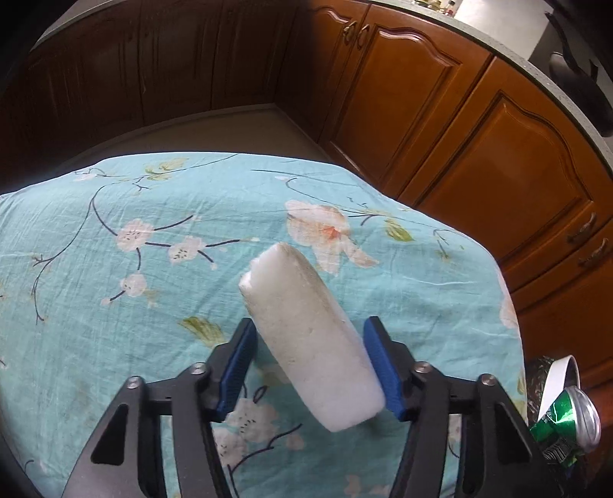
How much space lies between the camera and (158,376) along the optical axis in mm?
86

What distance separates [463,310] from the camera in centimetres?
15.0

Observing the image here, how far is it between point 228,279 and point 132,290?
5.6 cm

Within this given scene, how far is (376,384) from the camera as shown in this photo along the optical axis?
0.266 ft

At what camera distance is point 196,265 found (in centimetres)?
11.9

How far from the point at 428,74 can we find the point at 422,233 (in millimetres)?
536

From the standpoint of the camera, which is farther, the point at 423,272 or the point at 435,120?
the point at 435,120

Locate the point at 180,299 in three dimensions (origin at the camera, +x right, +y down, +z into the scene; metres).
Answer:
(-0.066, 0.021, 0.108)

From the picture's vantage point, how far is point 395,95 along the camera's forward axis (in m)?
0.524

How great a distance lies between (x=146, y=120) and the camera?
74.5cm

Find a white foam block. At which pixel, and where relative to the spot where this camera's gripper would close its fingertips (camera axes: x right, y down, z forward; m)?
(306, 329), offset (-0.001, -0.007, -0.041)

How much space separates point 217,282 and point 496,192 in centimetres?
56.9

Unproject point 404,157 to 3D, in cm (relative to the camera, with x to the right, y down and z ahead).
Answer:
(26.5, -28.2, 59.1)

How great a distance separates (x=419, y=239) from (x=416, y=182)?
0.504 m

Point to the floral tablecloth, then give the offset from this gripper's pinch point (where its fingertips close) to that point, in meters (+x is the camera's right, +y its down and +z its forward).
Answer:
[115,268], offset (-0.110, -0.029, -0.028)

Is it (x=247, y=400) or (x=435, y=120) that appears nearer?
(x=247, y=400)

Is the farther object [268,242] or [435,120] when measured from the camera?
[435,120]

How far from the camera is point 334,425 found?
79mm

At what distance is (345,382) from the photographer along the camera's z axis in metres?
0.082
